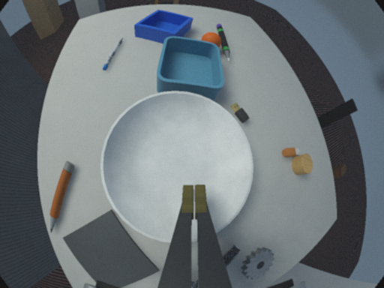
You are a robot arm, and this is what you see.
Prompt: The gear at pixel x=253, y=261 and the tray at pixel x=190, y=67: which one is nearer to the camera? Tell me briefly.
Response: The gear is nearer.

Prompt: please estimate depth for the USB stick at pixel x=240, y=113
Answer in inches. Tell me briefly.
Response: 8.1 in, roughly.

Prompt: The tile at pixel x=110, y=252 or the plug at pixel x=290, y=152: which one is farther away from the camera? Tell me briefly.
Response: I think the plug.

Prompt: What's the z-distance of the cylinder at pixel x=302, y=164 from the camera? Answer in inches. Tell me briefly.
Response: It's 7.5 in away.

Prompt: For this image, determine the depth of the marker at pixel x=60, y=193. Answer in inches. Tell me briefly.
Response: I'd estimate 4.8 in.

Prompt: Would you say the surface at x=282, y=193 is behind the surface at x=268, y=65, depth-wise, from the camera's view? Reply YES or NO.
Response: NO.

Prompt: distance the marker at pixel x=60, y=193 and the tray at pixel x=190, y=67
Answer in inches. Tell me briefly.
Response: About 10.6 in.

Prompt: How far does the camera sit from the surface at x=180, y=134? Answer in inches. Tell me briefly.
Response: It's roughly 7.3 in from the lens.

